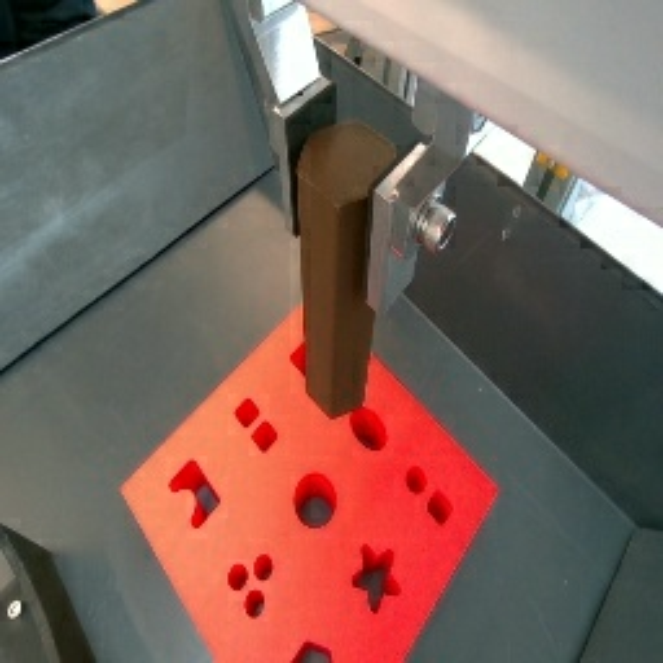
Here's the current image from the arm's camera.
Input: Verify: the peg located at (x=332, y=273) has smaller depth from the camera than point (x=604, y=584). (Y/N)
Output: Y
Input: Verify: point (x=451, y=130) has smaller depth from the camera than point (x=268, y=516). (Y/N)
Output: Y
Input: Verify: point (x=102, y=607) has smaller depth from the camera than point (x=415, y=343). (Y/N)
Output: Y
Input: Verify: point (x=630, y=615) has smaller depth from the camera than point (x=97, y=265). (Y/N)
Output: Y
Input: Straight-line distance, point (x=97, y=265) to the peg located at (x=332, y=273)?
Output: Approx. 43.6 cm
